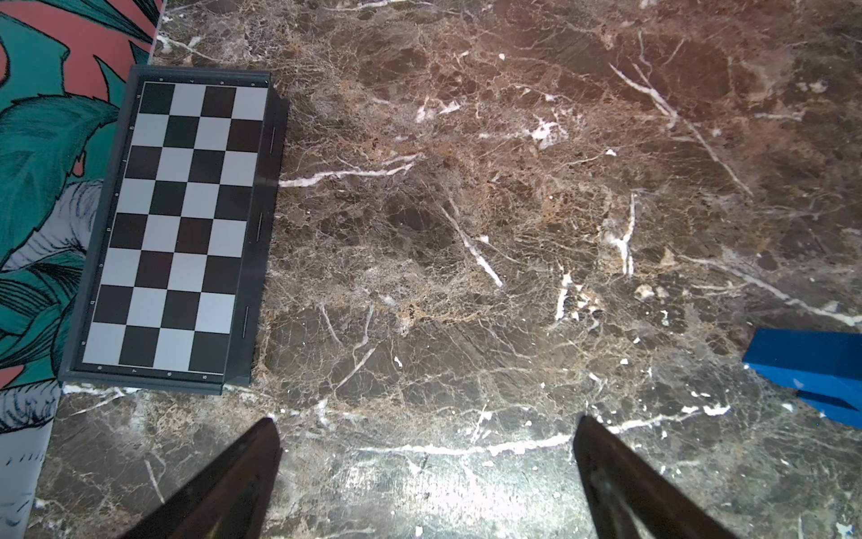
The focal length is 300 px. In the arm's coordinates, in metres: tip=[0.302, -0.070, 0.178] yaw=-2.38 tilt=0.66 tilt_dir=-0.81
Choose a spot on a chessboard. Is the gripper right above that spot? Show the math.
Chessboard: at (181, 224)
Going straight down, the gripper lands at: (423, 364)
Gap right in the image ~ -0.193 m
Gap up in the image ~ 0.104 m
Image right, in the arm's axes = (cos(yaw), sin(yaw)) = (cos(-2.38), sin(-2.38)) = (-0.724, -0.690)
Image up, in the arm's axes = (-sin(yaw), cos(yaw)) = (0.690, -0.724)
Move = gap right * image right + gap up * image up = -0.193 * (-0.724, -0.690) + 0.104 * (0.690, -0.724) = (0.211, 0.058) m
Goal = tip + move = (0.302, -0.070) + (0.211, 0.058) = (0.513, -0.012) m
Distance to move = sqrt(0.211**2 + 0.058**2) = 0.219 m
Lined up (within 0.02 m)? 0.219 >= 0.02, so no
